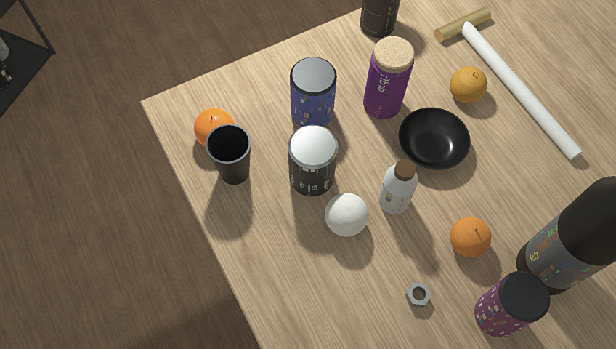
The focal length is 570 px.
Input: Taking 0.31 m as the threshold, is pixel (513, 309) beyond it from the camera? Return a boolean.
Output: true
Input: How far is the cup seen at (229, 149) from me, looking through this camera?
Output: 0.914 m
Input: Are the camera and the can seen at (312, 91) separated by more than 0.64 m? Return a boolean.
Output: true
Input: How far is the hammer seen at (508, 76) from me, looking through this camera?
Output: 0.996 m
Input: Distance between the hammer seen at (508, 76) and the can seen at (312, 91) please
Output: 0.367 m
Input: Tell me the distance between the cup seen at (229, 149) and pixel (513, 309).
Output: 0.481 m
Input: In three-dimensional space, how far apart are pixel (54, 218) and pixel (346, 260)?
Output: 1.097 m
Input: How far is pixel (574, 35) from pixel (417, 209)?
Output: 0.480 m
